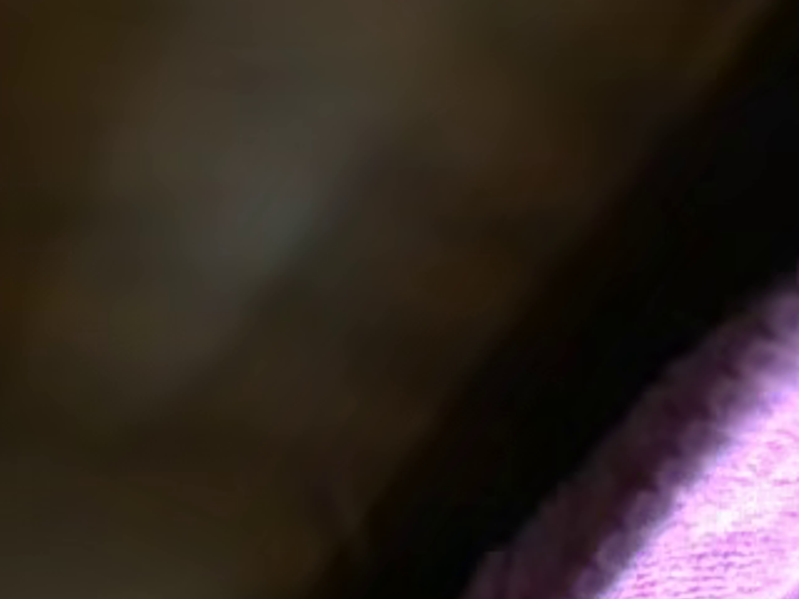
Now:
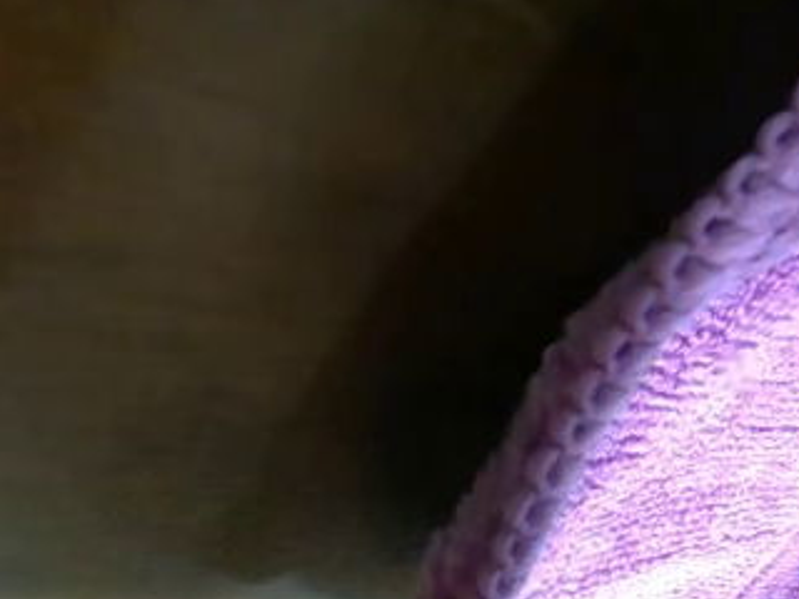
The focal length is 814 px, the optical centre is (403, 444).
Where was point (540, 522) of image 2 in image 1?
moved
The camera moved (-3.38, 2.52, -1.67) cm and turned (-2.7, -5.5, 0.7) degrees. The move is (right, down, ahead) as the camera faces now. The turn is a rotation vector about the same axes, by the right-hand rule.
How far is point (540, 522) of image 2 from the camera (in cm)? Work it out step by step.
In image 1: it moved, so can't triangulate
Depth by eye ≈ 7.4 cm
